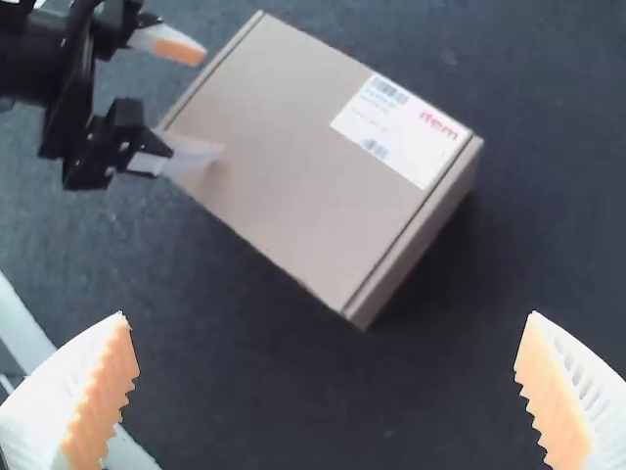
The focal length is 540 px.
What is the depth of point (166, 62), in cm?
45.3
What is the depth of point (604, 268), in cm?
34.5
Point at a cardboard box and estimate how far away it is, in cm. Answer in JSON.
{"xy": [339, 173], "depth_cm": 30.2}
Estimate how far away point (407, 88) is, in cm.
40.5
